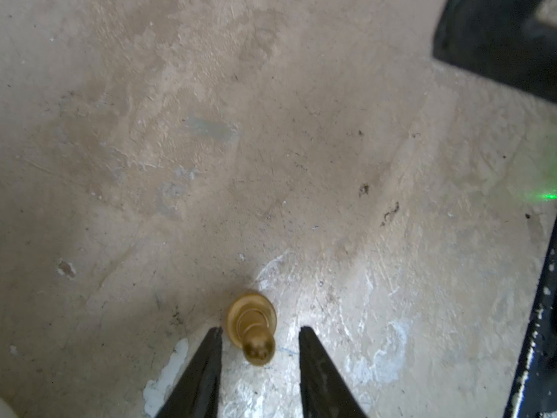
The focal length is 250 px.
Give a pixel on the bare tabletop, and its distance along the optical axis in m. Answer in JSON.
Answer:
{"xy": [178, 153], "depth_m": 0.133}

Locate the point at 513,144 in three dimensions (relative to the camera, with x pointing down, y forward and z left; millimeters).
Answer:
(-42, 184, -162)

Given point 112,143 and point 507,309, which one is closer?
point 112,143

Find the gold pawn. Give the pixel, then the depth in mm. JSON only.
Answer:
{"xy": [251, 319], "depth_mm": 114}

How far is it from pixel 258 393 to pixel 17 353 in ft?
0.371

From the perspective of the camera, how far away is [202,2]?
14.4 centimetres

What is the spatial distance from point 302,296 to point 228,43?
143mm

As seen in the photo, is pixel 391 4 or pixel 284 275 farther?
pixel 391 4

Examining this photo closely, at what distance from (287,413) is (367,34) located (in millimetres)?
215

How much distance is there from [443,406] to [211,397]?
0.146m

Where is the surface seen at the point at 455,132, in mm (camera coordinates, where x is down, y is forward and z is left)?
(-48, 174, -117)

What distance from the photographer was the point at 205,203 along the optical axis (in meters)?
0.134

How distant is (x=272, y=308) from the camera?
128 millimetres

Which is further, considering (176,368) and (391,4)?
(391,4)

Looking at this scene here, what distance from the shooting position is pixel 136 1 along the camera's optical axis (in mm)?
135

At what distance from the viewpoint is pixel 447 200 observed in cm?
16.8

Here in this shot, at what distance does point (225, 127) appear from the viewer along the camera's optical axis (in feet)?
0.459

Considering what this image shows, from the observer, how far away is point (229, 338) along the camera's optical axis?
12.4 cm

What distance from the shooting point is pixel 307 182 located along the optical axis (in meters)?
0.148
